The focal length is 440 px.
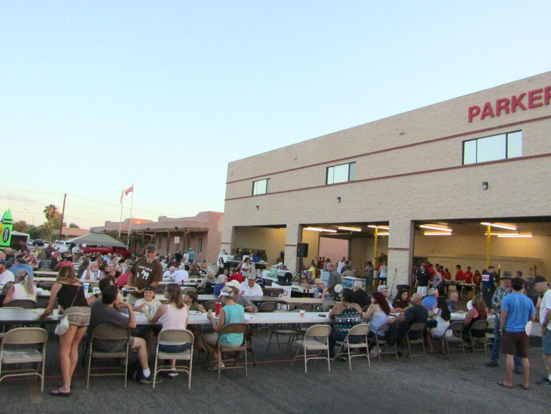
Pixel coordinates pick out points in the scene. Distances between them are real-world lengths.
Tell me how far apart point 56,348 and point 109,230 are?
50.0 meters

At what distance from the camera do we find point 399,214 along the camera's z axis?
17.7 metres

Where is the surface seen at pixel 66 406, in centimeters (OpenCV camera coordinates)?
(-223, 213, 466)

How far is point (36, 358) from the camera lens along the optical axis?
5.07 meters

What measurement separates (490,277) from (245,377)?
464 inches

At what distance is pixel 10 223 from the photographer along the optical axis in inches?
730

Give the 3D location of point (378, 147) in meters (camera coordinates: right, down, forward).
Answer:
(4.48, -2.57, 19.02)

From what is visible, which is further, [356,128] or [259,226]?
[259,226]

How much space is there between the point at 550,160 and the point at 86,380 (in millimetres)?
13834

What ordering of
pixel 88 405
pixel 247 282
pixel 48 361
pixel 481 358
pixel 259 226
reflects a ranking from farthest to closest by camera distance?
pixel 259 226 → pixel 247 282 → pixel 481 358 → pixel 48 361 → pixel 88 405

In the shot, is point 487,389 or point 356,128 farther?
point 356,128

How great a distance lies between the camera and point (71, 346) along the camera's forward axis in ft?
17.1

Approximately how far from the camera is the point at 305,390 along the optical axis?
5.85 meters

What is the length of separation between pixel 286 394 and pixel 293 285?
11600 millimetres

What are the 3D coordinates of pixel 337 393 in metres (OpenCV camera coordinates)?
(0.82, 2.47, 5.80)

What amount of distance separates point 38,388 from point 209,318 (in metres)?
2.36

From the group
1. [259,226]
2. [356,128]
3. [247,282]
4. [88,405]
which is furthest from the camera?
[259,226]

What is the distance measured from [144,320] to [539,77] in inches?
557

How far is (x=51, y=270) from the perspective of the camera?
13688 millimetres

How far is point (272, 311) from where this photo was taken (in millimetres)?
9203

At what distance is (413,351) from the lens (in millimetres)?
8914

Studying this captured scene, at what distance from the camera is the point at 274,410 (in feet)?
16.6

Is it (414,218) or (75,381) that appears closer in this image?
(75,381)
